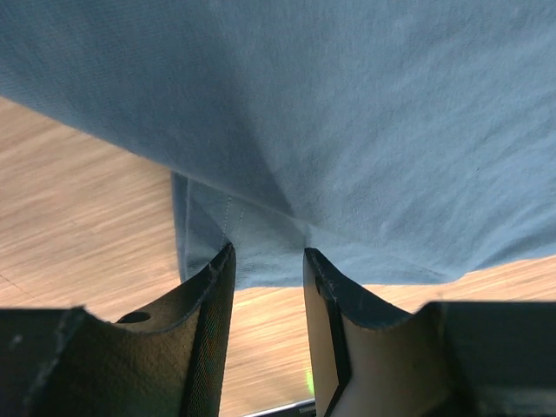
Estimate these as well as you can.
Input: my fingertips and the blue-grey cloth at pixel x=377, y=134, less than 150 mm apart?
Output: Yep.
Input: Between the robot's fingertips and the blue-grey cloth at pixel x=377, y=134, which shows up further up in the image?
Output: The blue-grey cloth at pixel x=377, y=134.
